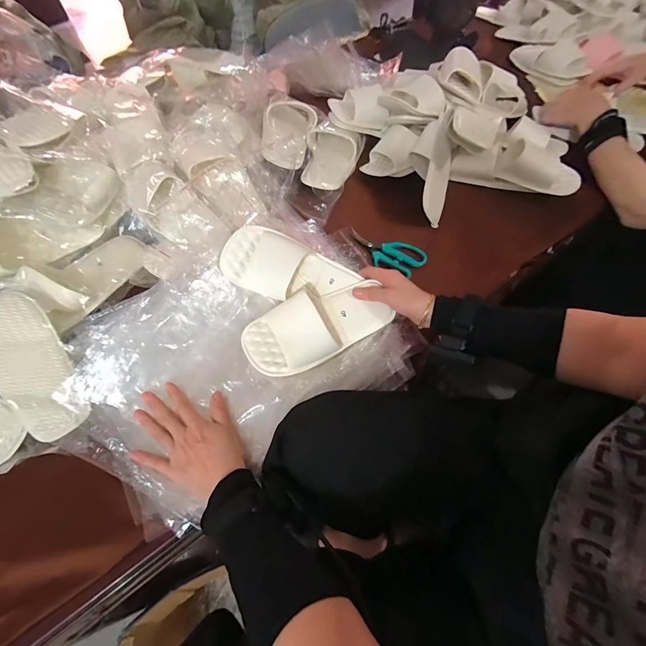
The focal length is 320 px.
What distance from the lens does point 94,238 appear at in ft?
1.915

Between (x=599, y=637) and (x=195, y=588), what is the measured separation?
820mm

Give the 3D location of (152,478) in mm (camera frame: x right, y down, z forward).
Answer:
(-209, 191, 399)

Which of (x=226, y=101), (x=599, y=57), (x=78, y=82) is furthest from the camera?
(x=599, y=57)

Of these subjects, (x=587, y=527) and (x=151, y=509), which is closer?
(x=587, y=527)

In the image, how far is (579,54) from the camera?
35.62 inches

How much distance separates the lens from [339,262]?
0.538 meters

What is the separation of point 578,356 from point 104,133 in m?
0.783

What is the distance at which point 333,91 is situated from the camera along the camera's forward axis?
83.5 cm

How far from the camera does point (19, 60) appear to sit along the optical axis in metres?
1.613

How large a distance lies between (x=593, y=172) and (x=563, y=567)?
0.772 m

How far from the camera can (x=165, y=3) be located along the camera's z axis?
199.6 centimetres

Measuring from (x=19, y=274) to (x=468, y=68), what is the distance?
0.945 metres

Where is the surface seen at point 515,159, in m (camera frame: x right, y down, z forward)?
(0.374, -0.317, 0.627)

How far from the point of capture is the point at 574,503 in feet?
0.832

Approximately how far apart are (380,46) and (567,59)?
0.548m

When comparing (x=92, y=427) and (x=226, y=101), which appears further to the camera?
(x=226, y=101)

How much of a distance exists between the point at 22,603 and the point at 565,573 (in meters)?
0.522

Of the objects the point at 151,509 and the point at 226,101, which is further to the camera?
the point at 226,101

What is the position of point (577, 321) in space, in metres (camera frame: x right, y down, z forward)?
(0.301, -0.002, 0.383)

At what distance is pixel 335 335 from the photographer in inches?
19.25

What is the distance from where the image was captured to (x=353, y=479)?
15.13 inches

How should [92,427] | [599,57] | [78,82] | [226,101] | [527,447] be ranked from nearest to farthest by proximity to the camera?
[527,447] < [92,427] < [226,101] < [78,82] < [599,57]
